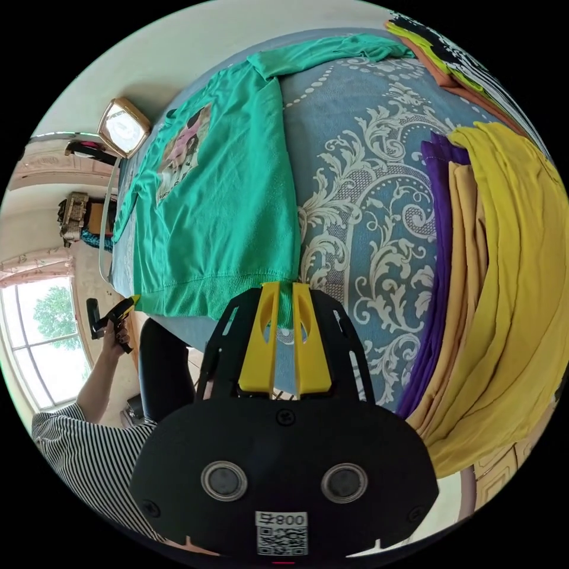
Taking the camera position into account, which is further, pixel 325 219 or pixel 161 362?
pixel 161 362

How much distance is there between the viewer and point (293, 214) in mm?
269

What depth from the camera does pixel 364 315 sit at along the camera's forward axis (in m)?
0.25

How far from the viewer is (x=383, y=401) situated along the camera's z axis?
229 mm

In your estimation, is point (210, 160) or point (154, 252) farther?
point (154, 252)

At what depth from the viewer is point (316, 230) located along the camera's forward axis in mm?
272

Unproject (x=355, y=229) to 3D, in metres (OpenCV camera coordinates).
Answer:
(0.108, -0.098, 0.244)

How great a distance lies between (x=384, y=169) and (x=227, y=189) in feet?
1.10

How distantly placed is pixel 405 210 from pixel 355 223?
88 millimetres

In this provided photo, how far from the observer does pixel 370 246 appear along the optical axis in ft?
0.77

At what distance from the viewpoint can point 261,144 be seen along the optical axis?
0.27 meters

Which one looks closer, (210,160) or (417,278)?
(417,278)

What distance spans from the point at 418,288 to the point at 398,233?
0.291 ft

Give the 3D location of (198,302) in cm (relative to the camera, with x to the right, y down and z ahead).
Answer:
(-23.2, 3.1, 39.5)

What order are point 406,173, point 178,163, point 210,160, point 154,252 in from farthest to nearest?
point 154,252
point 178,163
point 210,160
point 406,173

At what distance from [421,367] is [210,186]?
1.956 feet

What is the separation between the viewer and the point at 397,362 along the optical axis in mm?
222

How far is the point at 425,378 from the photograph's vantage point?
186 mm

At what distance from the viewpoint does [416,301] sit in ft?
0.68

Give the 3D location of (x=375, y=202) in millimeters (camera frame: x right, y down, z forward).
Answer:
(140, -141, 224)

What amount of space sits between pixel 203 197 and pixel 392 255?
461mm

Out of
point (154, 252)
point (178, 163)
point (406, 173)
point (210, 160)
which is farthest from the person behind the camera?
point (154, 252)

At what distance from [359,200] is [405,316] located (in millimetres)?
199
